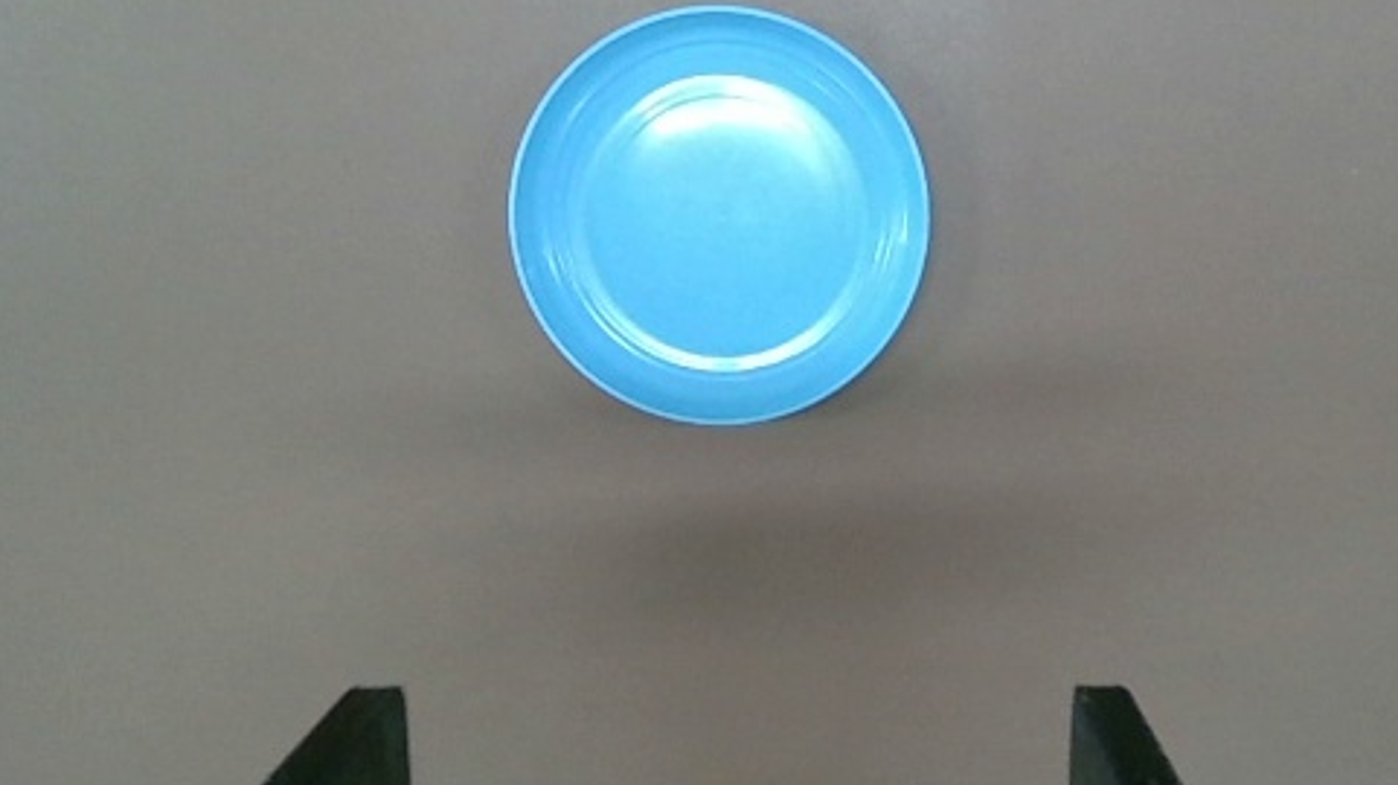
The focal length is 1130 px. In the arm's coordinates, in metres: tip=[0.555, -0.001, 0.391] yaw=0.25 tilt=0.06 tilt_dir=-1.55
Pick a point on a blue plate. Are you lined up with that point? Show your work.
Blue plate: at (719, 216)
Where the gripper would land: (804, 293)
Gap right in the picture ≈ -0.040 m
Gap up in the picture ≈ 0.038 m
Picture right, in the arm's axes = (cos(yaw), sin(yaw)) = (cos(0.25), sin(0.25)) = (0.969, 0.247)
Picture up, in the arm's axes = (-sin(yaw), cos(yaw)) = (-0.247, 0.969)
Move = gap right * picture right + gap up * picture up = -0.040 * (0.969, 0.247) + 0.038 * (-0.247, 0.969) = (-0.048, 0.027) m
Target = tip + move = (0.555, -0.001) + (-0.048, 0.027) = (0.507, 0.026) m
Distance to move = sqrt((-0.048)^2 + 0.027^2) = 0.055 m
Lined up (within 0.02 m)? 0.055 >= 0.02, so no
